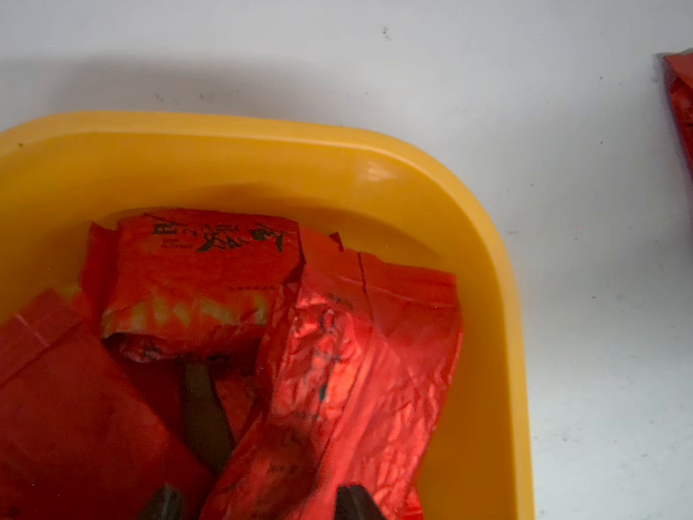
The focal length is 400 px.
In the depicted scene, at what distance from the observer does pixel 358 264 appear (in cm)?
12.1

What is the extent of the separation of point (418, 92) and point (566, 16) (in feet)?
0.310

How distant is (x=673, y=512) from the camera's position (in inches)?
8.63

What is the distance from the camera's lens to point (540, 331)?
0.208 metres

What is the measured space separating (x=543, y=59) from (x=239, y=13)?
0.154 metres

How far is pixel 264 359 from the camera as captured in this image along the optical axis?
0.107 metres

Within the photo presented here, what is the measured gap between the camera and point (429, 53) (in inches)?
8.21

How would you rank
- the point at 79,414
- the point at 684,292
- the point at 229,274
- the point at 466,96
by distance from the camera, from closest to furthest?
1. the point at 79,414
2. the point at 229,274
3. the point at 466,96
4. the point at 684,292

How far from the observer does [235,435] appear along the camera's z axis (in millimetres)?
126

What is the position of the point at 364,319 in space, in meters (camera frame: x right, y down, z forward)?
(0.004, 0.015, 0.108)

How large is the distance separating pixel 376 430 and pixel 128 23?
0.180 m

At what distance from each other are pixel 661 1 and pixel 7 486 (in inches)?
13.89

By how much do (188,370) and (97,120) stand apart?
0.259 ft

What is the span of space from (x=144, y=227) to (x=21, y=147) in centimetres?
4.6

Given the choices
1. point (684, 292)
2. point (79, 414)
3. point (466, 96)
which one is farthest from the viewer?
point (684, 292)

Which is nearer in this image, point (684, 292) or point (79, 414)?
point (79, 414)

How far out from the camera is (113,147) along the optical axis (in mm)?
97

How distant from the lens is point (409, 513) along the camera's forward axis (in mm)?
142

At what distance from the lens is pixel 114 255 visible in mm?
120

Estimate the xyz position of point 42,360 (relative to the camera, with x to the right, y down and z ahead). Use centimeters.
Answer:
(-7.7, 2.4, 8.7)

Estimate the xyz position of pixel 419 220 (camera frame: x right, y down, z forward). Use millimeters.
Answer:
(21, -11, 133)

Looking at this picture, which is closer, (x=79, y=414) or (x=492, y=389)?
(x=79, y=414)

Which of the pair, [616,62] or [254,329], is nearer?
[254,329]
